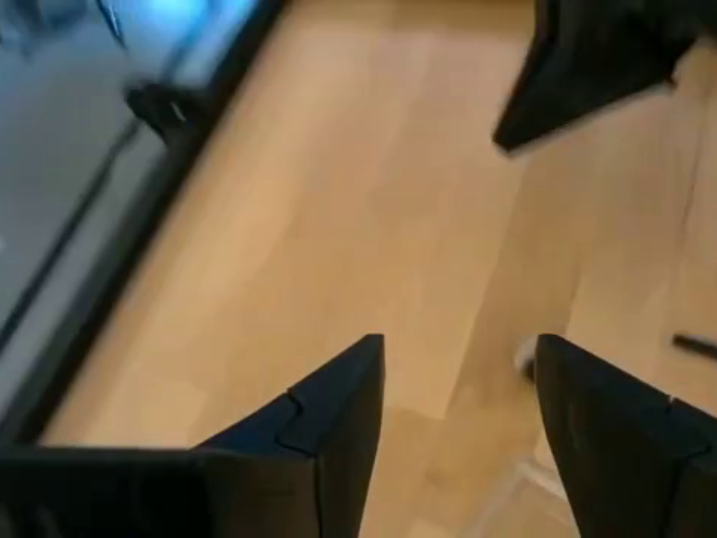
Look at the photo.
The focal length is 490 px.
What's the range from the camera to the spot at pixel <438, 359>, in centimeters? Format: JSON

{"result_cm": 26.3}

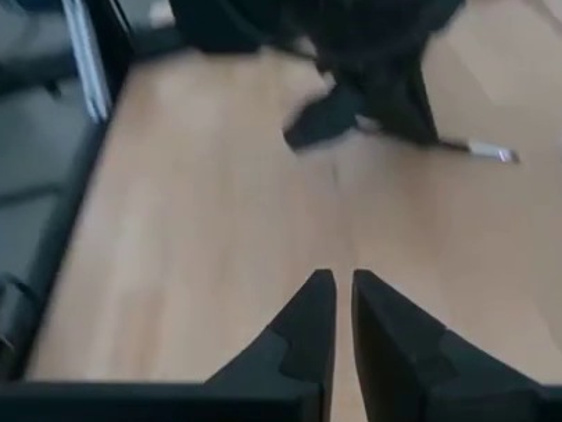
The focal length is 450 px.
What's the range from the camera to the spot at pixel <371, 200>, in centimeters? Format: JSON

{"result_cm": 35.6}

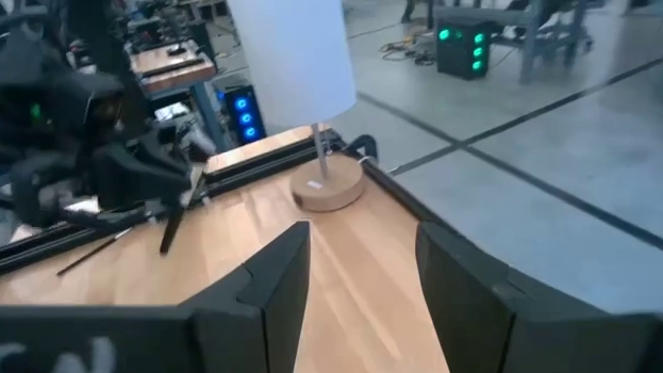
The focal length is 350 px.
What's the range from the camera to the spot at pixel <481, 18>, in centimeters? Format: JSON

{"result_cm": 347.5}

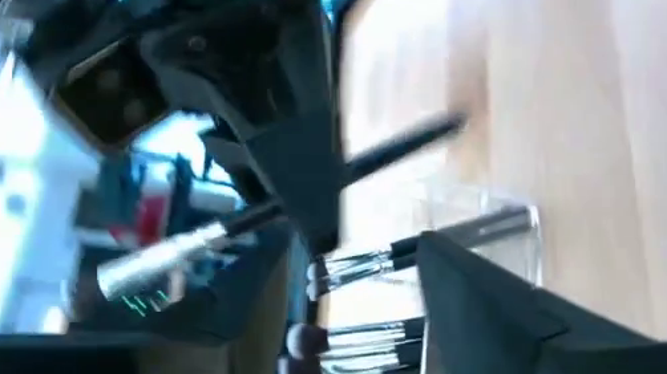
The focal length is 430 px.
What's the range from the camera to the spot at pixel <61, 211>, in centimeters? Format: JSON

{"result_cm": 290.3}

